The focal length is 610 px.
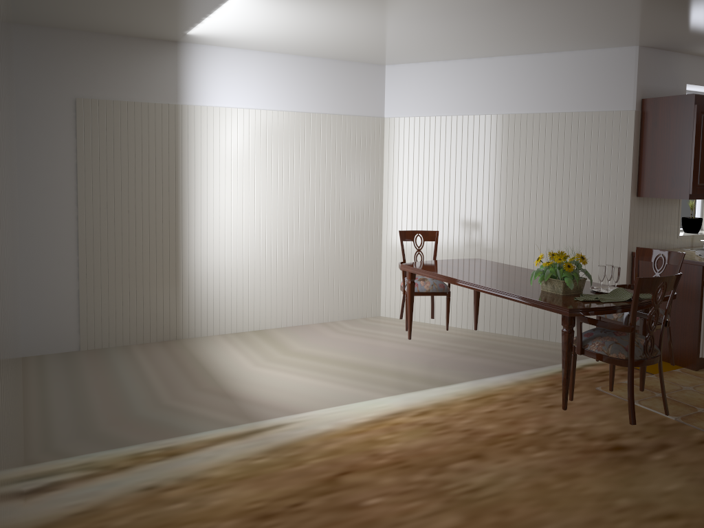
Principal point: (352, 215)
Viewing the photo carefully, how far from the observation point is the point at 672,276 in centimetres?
302

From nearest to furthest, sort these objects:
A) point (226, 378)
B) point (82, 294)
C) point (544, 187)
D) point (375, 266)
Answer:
1. point (226, 378)
2. point (82, 294)
3. point (544, 187)
4. point (375, 266)

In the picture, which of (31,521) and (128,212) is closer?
(31,521)

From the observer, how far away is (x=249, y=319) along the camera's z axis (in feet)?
17.6

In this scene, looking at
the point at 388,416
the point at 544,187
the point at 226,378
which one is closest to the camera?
the point at 388,416

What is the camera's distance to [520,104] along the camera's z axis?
17.2 feet

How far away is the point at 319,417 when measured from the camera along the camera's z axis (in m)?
3.54

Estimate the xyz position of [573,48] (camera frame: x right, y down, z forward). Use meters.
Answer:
(1.79, -1.35, 4.91)

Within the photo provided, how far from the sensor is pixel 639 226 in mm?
4930

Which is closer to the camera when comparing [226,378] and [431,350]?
[226,378]

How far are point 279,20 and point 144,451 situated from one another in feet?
9.21

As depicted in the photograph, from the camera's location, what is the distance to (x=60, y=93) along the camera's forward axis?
14.9 ft

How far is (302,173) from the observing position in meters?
5.52

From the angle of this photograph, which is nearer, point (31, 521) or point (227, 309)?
point (31, 521)

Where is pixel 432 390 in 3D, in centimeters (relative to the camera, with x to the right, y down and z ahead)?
(53, 116, 400)

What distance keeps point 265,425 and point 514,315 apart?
2.76 meters

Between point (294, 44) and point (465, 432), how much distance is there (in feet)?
10.6

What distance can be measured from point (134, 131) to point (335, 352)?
2.36m

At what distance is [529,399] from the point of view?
389 centimetres

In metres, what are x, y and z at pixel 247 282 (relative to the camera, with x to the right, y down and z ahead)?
(-0.92, 0.59, 5.34)

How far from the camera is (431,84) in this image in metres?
5.64

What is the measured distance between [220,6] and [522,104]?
8.94 feet

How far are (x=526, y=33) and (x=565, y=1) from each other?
2.77 ft
